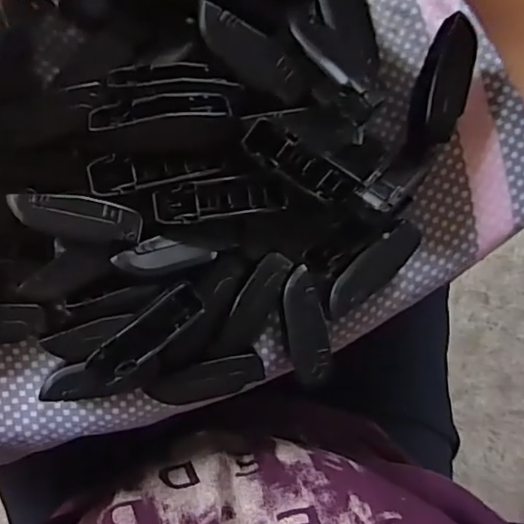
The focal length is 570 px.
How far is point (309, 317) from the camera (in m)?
0.26
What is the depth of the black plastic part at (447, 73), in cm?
25.7
